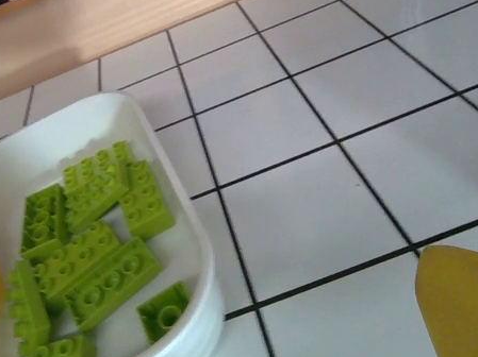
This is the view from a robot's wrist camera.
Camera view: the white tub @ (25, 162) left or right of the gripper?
left
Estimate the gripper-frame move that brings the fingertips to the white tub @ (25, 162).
left 158 mm; down 132 mm; forward 252 mm
